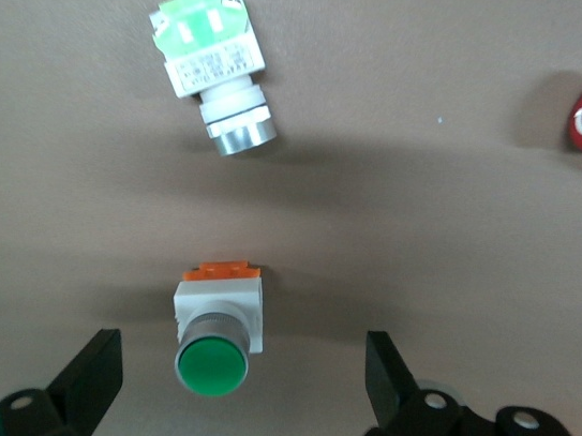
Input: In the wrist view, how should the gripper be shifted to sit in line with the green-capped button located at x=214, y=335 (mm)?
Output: 11 mm to the left, then 6 mm up
